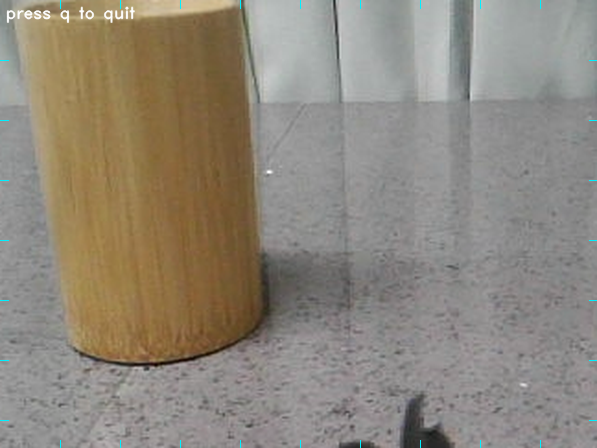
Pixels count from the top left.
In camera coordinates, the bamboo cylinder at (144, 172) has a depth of 32.9 centimetres.
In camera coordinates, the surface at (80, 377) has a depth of 35.0 centimetres.
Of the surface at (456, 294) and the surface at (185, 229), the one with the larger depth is the surface at (456, 294).
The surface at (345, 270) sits 43.1 centimetres from the camera.
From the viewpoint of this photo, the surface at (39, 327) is 39.4 centimetres away.
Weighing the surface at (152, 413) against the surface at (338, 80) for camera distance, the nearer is the surface at (152, 413).
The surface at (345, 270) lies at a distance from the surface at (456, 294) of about 5.9 centimetres.
